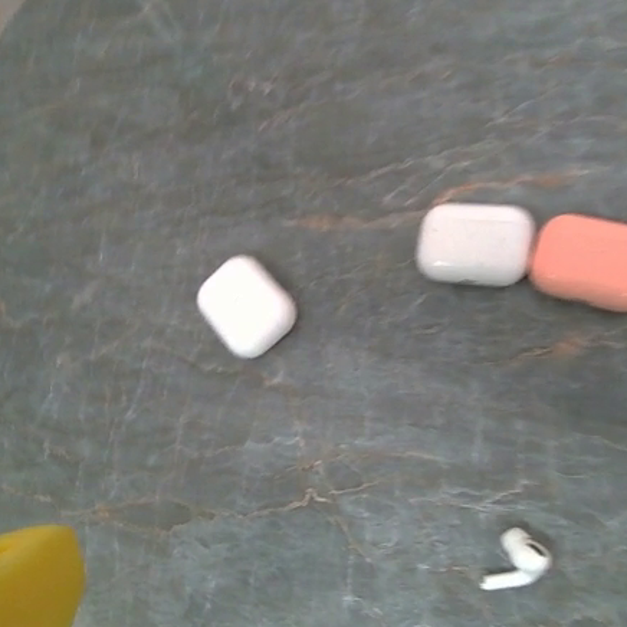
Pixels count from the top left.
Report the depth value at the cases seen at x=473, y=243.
About 295 mm from the camera.

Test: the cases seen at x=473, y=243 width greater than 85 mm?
no

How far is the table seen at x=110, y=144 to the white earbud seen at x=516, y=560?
Roughly 393 mm in a straight line.

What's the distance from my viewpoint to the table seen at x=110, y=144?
Maybe 418 mm.

